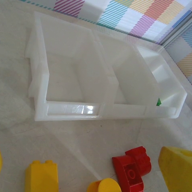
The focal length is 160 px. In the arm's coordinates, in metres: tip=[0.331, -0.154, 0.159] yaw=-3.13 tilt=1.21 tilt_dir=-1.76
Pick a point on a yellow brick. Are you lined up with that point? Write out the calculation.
Yellow brick: at (41, 176)
Going straight down, the gripper lands at: (31, 187)
Gap right in the picture ≈ 0.009 m
Gap up in the picture ≈ 0.012 m
Picture right, in the arm's axes = (cos(yaw), sin(yaw)) = (cos(-3.13), sin(-3.13)) = (-1.000, -0.012)
Picture up, in the arm's axes = (-sin(yaw), cos(yaw)) = (0.012, -1.000)
Move = gap right × picture right + gap up × picture up = 0.009 × (-1.000, -0.012) + 0.012 × (0.012, -1.000) = (-0.009, -0.012) m
Goal = tip + move = (0.331, -0.154) + (-0.009, -0.012) = (0.322, -0.166) m
Length of the move = √((-0.009)² + (-0.012)²) = 0.015 m
Lined up (within 0.02 m)? 0.015 < 0.02, so yes
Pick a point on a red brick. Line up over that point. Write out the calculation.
Red brick: at (133, 166)
Going straight down, the gripper lands at: (31, 187)
Gap right in the picture ≈ 0.164 m
Gap up in the picture ≈ 0.045 m
Picture right, in the arm's axes = (cos(yaw), sin(yaw)) = (cos(-3.13), sin(-3.13)) = (-1.000, -0.012)
Picture up, in the arm's axes = (-sin(yaw), cos(yaw)) = (0.012, -1.000)
Move = gap right × picture right + gap up × picture up = 0.164 × (-1.000, -0.012) + 0.045 × (0.012, -1.000) = (-0.163, -0.047) m
Goal = tip + move = (0.331, -0.154) + (-0.163, -0.047) = (0.168, -0.201) m
Length of the move = √((-0.163)² + (-0.047)²) = 0.170 m
Lined up to begin with (within 0.02 m)? 0.170 ≥ 0.02, so no
